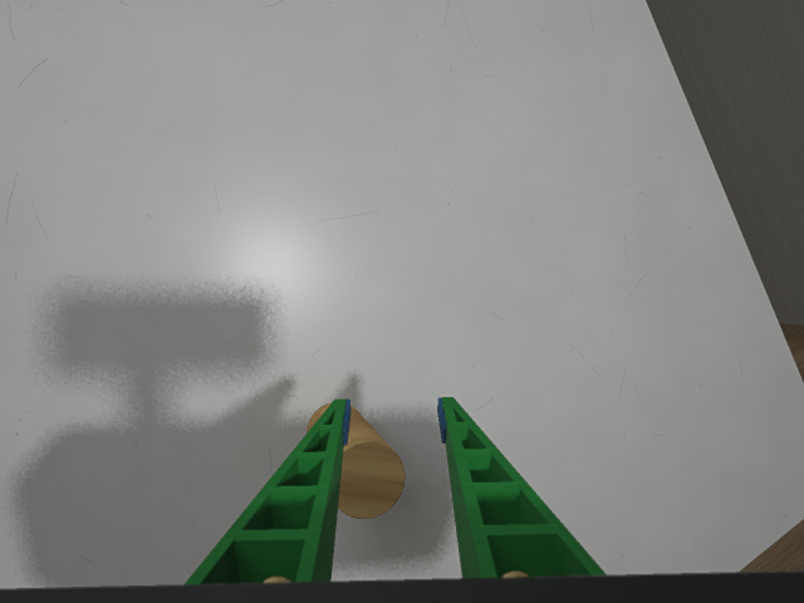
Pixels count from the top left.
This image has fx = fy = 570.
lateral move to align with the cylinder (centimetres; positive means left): 1
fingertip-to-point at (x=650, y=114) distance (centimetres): 28
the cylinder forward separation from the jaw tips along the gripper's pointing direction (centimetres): 4
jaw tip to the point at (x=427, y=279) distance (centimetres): 15
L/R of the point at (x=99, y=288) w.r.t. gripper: left
